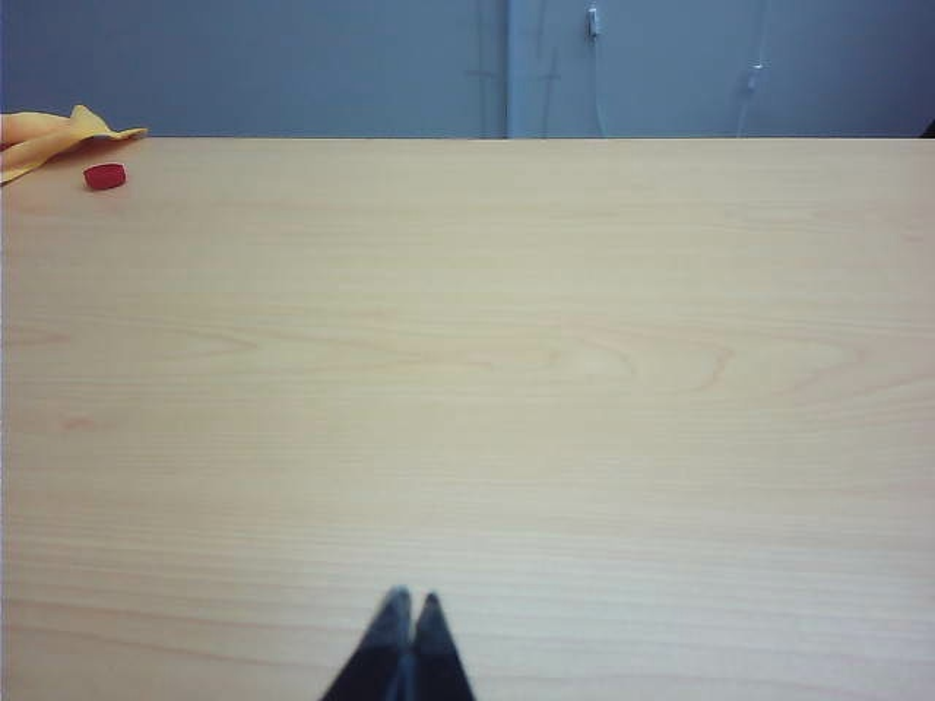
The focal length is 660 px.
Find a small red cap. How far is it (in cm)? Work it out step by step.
Location: (102, 175)
Edges: (84, 176), (126, 176)
Span in the image = 126 - 84 = 42 px
Physical span ≈ 3.6 cm
Distance = focal length · physical span / span in the image = 660 · 3.6 / 42 = 56.6 cm
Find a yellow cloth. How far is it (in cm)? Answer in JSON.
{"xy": [51, 135], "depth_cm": 65.4}
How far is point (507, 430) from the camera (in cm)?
32.1
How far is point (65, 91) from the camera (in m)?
1.87
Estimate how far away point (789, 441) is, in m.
0.31
